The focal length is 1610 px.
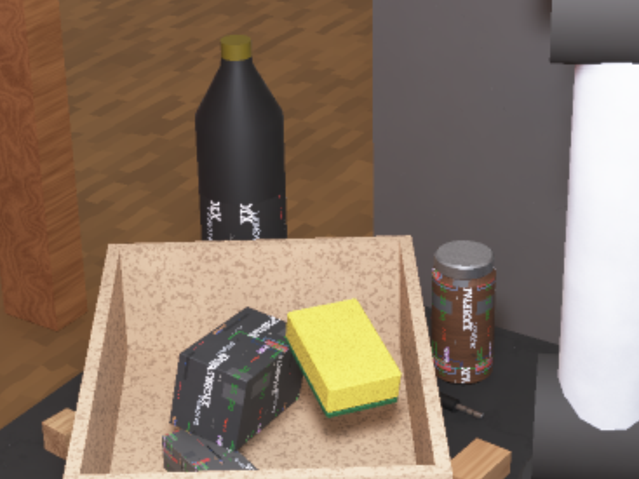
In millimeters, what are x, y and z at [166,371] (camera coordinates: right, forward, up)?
(-152, 1601, -131)

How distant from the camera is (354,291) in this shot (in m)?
1.61

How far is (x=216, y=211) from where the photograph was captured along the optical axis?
1.60 m

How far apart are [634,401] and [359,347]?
0.828ft

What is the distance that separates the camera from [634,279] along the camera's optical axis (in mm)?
1190

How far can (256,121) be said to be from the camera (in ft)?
5.11

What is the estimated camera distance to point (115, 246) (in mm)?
1589

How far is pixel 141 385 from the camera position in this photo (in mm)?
1579

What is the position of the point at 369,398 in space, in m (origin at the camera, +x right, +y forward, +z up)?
(0.043, 1.387, -0.136)

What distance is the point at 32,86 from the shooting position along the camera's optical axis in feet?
9.59

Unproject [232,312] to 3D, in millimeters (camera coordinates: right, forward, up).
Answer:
(-87, 1619, -73)

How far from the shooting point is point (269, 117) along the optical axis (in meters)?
1.56

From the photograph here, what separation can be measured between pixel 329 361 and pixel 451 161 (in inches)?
25.58

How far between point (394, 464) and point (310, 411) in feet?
0.38

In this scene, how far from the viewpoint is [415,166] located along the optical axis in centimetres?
202.0
